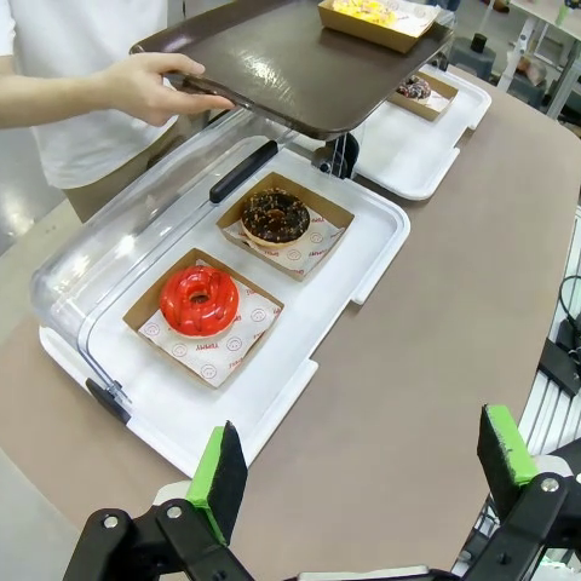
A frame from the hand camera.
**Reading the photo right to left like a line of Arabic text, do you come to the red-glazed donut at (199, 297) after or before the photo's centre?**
After.

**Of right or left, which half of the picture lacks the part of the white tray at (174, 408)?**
Right.

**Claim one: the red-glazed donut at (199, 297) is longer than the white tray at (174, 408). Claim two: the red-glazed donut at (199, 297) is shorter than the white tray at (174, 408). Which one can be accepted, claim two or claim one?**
Claim two.

